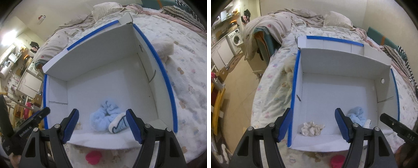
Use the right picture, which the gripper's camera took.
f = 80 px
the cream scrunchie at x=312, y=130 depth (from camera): 19.9cm
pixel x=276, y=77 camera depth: 30.8cm
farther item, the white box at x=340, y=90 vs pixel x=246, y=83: Pixel x=246, y=83
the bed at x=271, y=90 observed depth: 28.1cm
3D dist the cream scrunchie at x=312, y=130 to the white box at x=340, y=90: 16.6cm
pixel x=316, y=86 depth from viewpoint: 28.0cm
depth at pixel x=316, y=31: 68.9cm
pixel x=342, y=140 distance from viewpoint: 16.4cm
